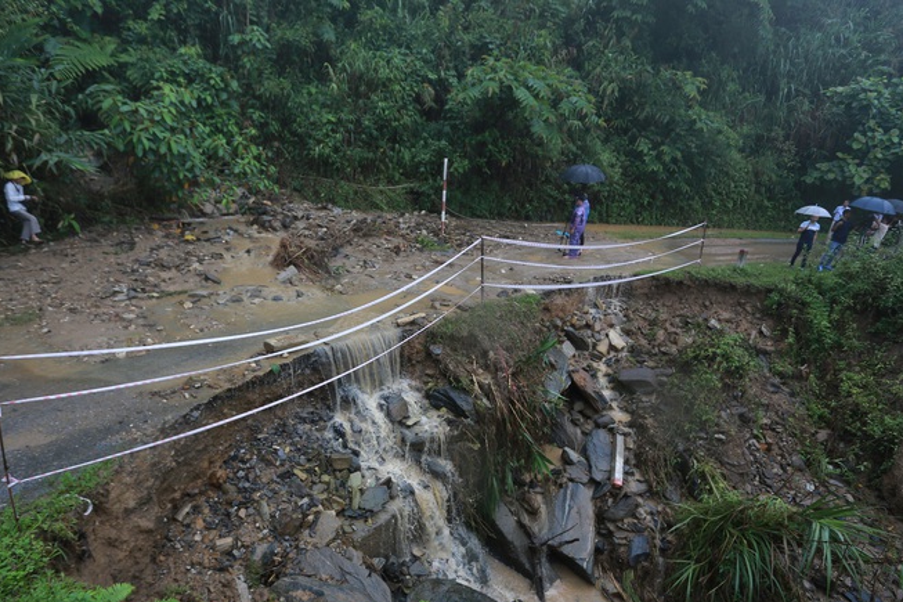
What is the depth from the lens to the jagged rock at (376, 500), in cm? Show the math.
Edge pixels: (360, 498), (389, 498)
True size across the view: about 31.5 cm
Size in the image = 389 - 360 = 29 px
Focal length: about 560 px
Distance from the camera = focal length * true size / size in the image = 560 * 31.5 / 29 = 608.3 cm
